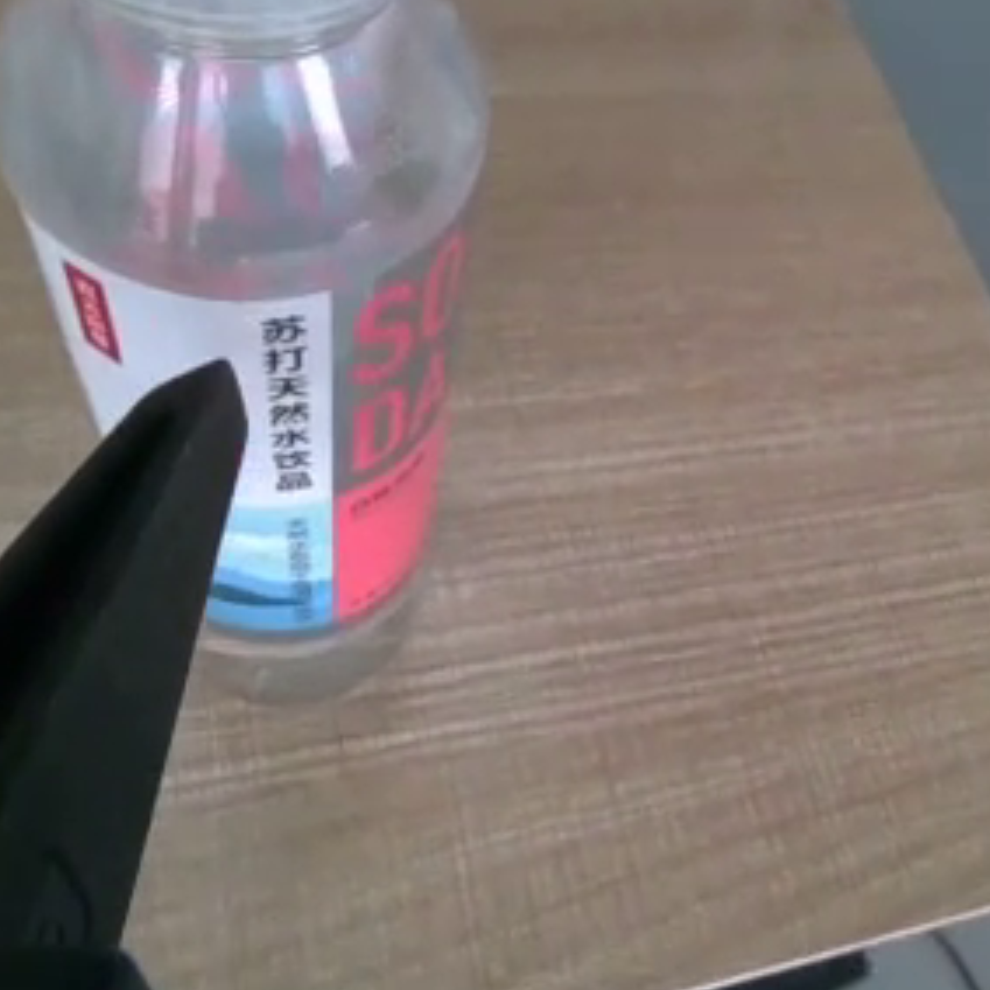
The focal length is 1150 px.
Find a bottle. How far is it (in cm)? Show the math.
Location: (236, 281)
Edge pixels: (36, 257), (460, 257)
Span in pixels = 460 − 36 = 424 px
Actual span ≈ 4.8 cm
Distance from the camera = focal length × actual span ÷ span in pixels = 1150 × 4.8 ÷ 424 = 13.0 cm
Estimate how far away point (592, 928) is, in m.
0.247
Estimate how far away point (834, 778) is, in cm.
27.4
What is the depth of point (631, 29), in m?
0.387
